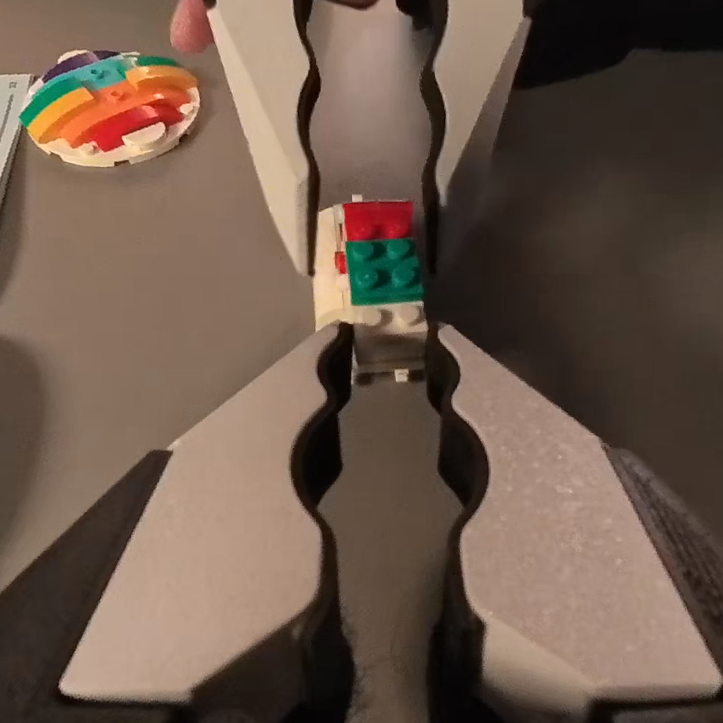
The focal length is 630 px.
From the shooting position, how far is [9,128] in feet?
0.804

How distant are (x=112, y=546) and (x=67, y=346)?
131 mm

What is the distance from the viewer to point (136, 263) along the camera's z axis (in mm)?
213

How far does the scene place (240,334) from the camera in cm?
19.9

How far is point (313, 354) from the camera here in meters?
0.119

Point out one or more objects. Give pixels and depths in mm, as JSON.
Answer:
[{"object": "grey table", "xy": [663, 291], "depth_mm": 216}]

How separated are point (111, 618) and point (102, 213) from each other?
0.184 meters

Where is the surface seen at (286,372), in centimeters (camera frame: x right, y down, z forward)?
(-1.3, 0.2, 11.4)

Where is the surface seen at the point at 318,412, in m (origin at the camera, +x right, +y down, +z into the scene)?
(-0.007, 0.009, 0.103)

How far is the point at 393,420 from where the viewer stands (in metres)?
0.184

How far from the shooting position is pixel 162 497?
87 mm

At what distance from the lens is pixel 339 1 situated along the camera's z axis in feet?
0.674

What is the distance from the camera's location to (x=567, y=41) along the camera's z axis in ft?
0.895
